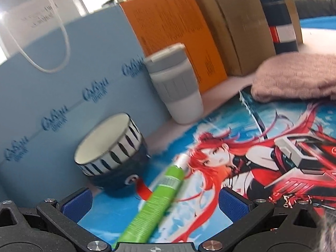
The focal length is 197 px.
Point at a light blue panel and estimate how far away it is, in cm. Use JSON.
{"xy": [62, 94], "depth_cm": 29.5}
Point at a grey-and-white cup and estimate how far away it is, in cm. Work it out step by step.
Position in the image: (177, 83)
Edge pixels: (157, 93), (196, 78)
Apparent span = sqrt((196 - 157)^2 + (93 - 78)^2) = 42 px
Real span ≈ 7.7 cm
Depth = focal length * real span / apparent span = 197 * 7.7 / 42 = 36.1 cm
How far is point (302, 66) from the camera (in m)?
0.267
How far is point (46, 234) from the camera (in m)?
0.057
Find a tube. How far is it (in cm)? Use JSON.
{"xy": [156, 204], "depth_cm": 22.9}
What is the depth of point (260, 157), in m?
0.228
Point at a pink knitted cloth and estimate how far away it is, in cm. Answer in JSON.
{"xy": [306, 78], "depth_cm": 24.6}
